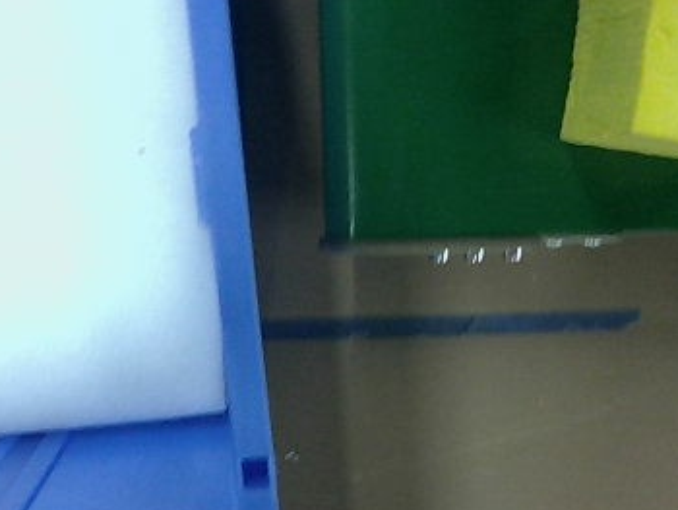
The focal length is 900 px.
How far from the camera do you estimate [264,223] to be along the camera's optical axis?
0.403 meters

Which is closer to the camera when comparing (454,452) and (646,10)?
(646,10)

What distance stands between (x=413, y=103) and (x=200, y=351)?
0.135m

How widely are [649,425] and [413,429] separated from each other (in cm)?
11.3

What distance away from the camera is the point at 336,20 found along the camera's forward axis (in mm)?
328

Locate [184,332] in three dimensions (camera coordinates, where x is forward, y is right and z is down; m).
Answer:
(0.371, -0.064, 0.032)

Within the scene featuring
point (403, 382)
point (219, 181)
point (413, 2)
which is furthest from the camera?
point (403, 382)

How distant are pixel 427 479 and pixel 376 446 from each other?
0.029m

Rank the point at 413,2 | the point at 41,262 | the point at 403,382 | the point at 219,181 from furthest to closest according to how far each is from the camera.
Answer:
the point at 403,382 > the point at 41,262 > the point at 413,2 > the point at 219,181

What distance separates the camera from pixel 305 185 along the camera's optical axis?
403 mm

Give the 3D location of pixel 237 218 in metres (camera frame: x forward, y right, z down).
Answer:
(0.266, -0.030, -0.011)

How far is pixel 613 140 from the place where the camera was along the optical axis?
0.310 meters

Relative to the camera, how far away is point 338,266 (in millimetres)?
409

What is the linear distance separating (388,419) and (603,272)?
12.0 centimetres

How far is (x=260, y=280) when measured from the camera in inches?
15.95

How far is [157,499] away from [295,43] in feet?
0.670

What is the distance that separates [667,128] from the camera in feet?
0.948

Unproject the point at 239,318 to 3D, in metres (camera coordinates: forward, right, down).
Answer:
(0.270, -0.030, 0.019)

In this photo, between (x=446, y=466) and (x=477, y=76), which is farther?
(x=446, y=466)

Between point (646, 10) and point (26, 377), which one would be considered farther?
point (26, 377)

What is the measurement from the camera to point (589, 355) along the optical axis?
0.427 m

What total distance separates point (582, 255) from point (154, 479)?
221mm

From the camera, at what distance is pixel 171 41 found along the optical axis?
35.8 centimetres
